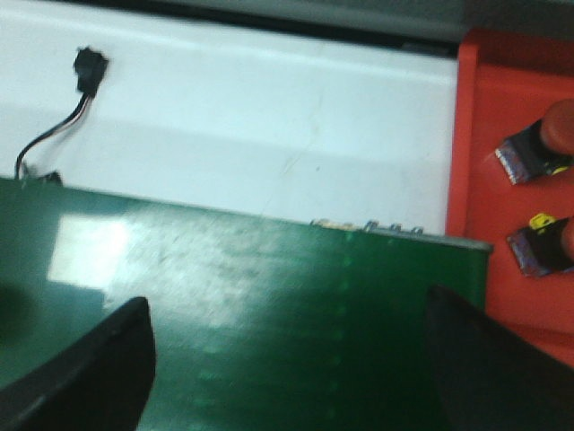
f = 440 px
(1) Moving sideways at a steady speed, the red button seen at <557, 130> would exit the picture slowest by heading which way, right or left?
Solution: left
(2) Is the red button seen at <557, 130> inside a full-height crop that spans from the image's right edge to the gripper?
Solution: yes
